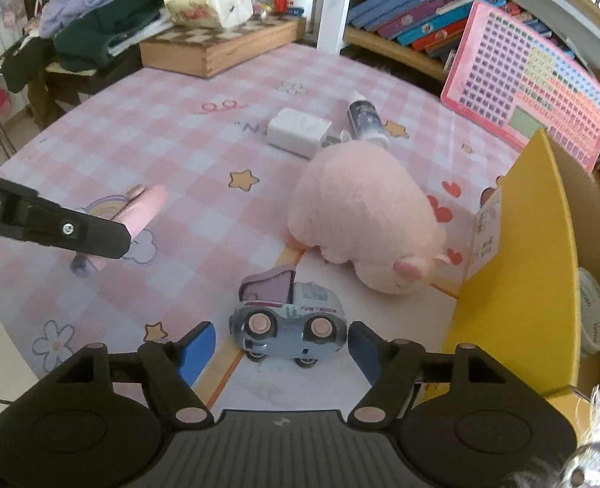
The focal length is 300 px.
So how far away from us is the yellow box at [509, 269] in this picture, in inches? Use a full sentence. The camera is separated from the yellow box at [509, 269] by 6.0 in.
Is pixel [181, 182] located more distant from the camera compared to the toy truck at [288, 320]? yep
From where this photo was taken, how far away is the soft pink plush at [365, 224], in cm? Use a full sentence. Along the camera's viewing axis, the soft pink plush at [365, 224] is 17.1 cm out.
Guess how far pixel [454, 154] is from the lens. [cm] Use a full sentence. From where the picture was taken, pixel [454, 154] is about 33.8 cm away.
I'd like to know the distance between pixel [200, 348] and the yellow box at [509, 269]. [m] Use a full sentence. distance from pixel [200, 348] to the yellow box at [509, 269] is roughly 0.176 m
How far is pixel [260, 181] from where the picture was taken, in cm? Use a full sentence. From where the picture was taken, pixel [260, 181] is about 25.6 cm away.
